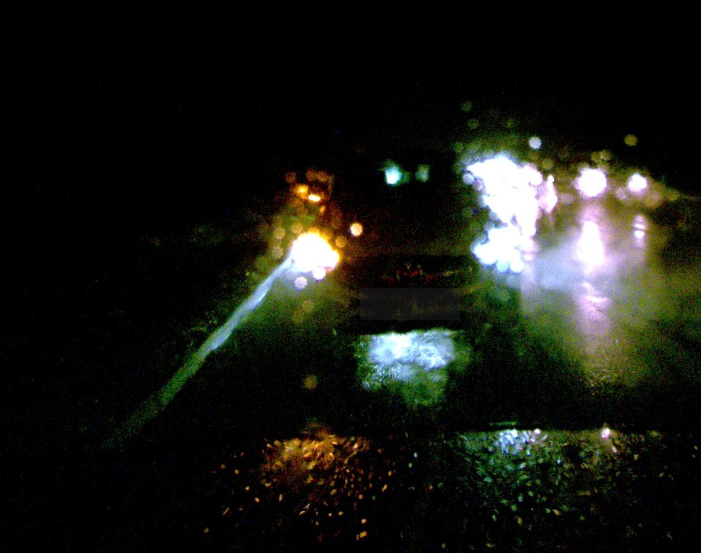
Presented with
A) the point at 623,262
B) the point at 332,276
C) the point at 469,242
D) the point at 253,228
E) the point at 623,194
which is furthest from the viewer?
the point at 623,194

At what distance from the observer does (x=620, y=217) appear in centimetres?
1488

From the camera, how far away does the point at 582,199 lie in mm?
15554

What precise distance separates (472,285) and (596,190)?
13130 millimetres

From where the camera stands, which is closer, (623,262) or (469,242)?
(469,242)

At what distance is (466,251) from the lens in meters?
4.02

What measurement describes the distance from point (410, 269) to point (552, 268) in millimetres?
3934

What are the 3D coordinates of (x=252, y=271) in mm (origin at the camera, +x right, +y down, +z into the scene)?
(-1279, -95, 7499)

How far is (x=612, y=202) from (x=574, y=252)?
408 inches

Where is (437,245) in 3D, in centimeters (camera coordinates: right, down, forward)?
(67, -23, 407)

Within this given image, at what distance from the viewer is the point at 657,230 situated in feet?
35.0

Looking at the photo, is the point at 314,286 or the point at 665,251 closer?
the point at 314,286

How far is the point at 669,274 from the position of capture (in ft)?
22.0

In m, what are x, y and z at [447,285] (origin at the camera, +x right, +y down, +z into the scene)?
(0.70, 0.08, 3.83)

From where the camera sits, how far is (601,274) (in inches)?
236

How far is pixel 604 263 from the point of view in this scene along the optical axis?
5554 millimetres

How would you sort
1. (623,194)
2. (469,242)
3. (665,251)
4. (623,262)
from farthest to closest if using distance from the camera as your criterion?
(623,194), (665,251), (623,262), (469,242)

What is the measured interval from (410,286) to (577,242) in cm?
347

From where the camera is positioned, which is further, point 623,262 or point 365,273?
point 623,262

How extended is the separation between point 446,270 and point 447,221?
0.97m

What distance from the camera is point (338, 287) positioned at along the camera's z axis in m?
3.91

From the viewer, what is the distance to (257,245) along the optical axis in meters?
9.42

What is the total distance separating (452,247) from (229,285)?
3425mm
